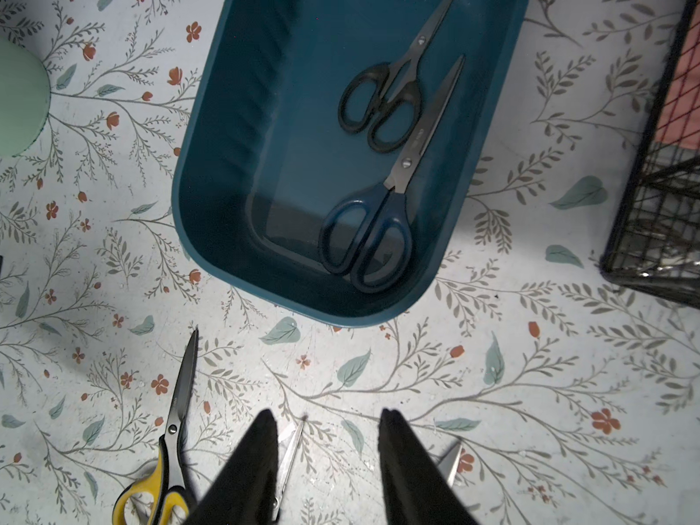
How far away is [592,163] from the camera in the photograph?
0.660 feet

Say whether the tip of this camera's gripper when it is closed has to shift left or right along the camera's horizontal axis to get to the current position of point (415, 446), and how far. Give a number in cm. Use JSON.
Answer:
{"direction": "right", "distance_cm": 2.1}

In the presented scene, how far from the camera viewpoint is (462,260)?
0.213 m

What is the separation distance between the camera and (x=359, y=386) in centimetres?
22.2

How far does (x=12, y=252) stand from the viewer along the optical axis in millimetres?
278

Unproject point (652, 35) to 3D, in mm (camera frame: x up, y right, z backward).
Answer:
(135, 192, -197)

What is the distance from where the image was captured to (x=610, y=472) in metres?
0.196

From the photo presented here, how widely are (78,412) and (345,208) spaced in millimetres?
304

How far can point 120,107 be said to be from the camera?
260mm

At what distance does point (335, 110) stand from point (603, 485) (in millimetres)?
295

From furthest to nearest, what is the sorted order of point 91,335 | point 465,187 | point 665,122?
point 91,335 > point 665,122 > point 465,187

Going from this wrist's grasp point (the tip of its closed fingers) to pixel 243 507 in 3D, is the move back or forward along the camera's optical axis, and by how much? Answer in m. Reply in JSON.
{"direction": "back", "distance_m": 0.031}

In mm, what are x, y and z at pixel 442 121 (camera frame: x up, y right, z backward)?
(94, 65, -214)

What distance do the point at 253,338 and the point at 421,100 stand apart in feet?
0.693

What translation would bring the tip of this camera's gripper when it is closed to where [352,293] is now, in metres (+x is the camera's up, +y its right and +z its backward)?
(0.029, 0.007, -0.120)

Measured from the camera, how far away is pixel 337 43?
226mm

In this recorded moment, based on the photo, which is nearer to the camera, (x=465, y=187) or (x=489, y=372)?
(x=465, y=187)

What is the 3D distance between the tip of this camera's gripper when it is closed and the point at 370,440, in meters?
0.145

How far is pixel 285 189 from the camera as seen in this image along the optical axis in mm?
230

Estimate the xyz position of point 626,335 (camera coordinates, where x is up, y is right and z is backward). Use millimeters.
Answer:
(-42, 173, -197)

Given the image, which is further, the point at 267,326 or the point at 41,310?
the point at 41,310

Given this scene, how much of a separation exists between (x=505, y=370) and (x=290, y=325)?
0.156 metres

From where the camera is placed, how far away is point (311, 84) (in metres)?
0.228

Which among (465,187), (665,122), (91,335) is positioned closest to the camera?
(465,187)

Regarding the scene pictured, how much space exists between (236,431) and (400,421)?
0.203 metres

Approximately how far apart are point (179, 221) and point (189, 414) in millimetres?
164

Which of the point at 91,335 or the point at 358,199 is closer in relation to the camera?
the point at 358,199
